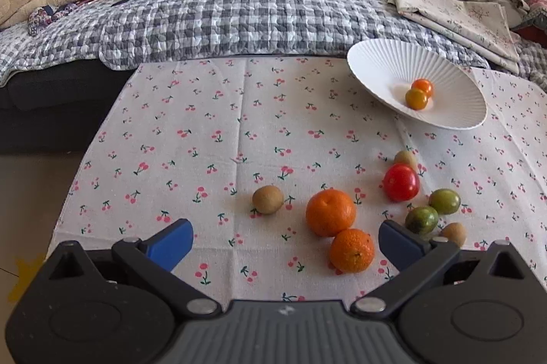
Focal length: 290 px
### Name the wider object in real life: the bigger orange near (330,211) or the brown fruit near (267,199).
the bigger orange

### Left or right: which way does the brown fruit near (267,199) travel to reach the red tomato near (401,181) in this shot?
right

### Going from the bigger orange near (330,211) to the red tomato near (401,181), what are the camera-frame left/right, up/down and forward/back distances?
right by 7.4 cm, up by 2.0 cm and forward by 3.0 cm

